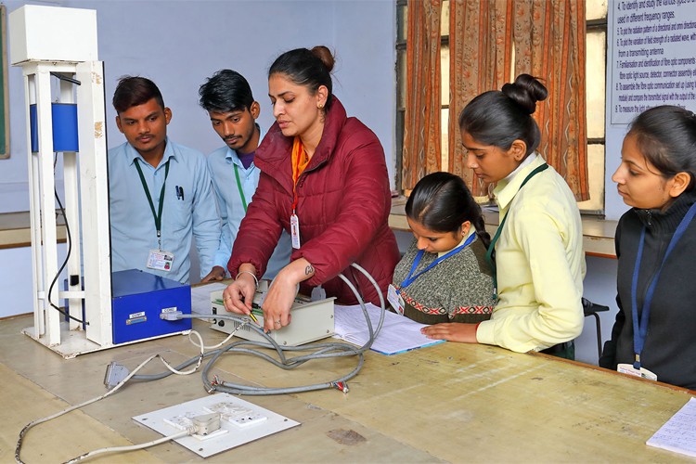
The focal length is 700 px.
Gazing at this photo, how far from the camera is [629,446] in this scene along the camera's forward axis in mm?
1093

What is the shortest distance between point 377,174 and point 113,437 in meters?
1.03

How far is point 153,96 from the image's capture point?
2.66 meters

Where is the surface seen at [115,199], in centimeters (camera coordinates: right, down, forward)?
(-91, -13, 274)

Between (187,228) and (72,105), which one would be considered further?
(187,228)

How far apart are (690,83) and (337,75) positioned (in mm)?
2343

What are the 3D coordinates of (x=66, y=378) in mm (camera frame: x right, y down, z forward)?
(-596, 309, 1481)

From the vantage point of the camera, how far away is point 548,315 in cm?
154

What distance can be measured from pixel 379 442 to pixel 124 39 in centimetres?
336

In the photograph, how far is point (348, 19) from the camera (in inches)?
185

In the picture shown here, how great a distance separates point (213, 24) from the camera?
14.0 feet

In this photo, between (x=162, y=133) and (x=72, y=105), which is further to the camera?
(x=162, y=133)

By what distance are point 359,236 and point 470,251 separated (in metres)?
0.32

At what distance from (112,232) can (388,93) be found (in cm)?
231

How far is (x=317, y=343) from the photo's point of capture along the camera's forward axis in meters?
1.67

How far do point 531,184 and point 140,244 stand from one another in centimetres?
165

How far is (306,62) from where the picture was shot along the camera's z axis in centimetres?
194

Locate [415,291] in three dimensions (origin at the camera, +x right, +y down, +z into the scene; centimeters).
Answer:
(19, 16, 193)

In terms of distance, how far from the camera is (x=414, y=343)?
5.46ft

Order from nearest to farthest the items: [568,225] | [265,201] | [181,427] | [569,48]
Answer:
[181,427] < [568,225] < [265,201] < [569,48]

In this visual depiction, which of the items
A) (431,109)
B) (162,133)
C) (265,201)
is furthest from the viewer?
(431,109)

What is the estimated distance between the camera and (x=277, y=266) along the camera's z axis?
2.72 m

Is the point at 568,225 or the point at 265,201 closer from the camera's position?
the point at 568,225
